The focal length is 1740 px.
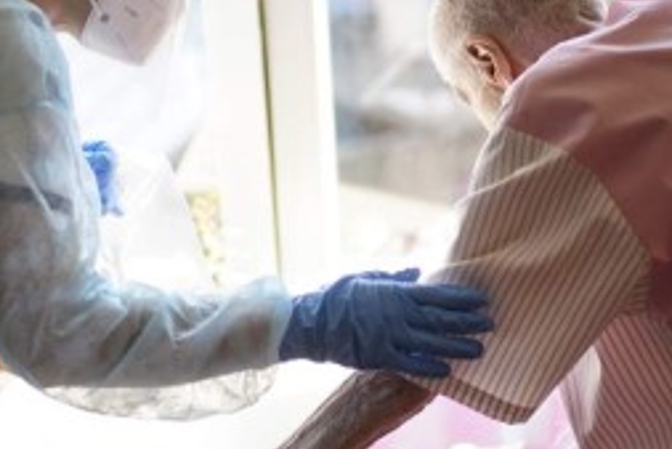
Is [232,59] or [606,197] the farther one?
[232,59]

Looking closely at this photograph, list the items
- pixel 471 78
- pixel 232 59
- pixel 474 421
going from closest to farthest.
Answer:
pixel 471 78 → pixel 474 421 → pixel 232 59

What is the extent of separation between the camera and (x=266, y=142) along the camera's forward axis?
9.07ft

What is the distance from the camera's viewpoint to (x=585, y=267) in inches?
58.9

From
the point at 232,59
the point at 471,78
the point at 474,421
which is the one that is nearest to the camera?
the point at 471,78

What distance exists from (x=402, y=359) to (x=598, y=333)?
0.18 m

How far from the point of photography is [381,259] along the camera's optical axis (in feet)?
9.42

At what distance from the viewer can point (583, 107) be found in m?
1.51

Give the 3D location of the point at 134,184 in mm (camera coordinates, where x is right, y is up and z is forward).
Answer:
(-233, 46, 2000)

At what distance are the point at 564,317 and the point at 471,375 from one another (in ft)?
0.34

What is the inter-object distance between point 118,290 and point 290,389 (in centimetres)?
101

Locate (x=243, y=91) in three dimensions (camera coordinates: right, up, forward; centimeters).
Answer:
(-15, 21, 274)

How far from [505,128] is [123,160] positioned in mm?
609

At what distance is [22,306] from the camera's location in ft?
4.99

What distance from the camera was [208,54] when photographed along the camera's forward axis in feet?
9.04

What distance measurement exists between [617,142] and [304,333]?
0.34 metres

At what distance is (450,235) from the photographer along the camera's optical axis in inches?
63.5

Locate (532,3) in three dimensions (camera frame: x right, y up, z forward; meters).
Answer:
(0.19, 0.21, 1.71)

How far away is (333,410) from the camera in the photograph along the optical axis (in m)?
1.68

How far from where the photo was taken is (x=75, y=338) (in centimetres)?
153

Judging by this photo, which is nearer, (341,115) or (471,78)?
(471,78)

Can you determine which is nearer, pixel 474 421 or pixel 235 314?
pixel 235 314

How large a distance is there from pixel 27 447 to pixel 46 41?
0.90m
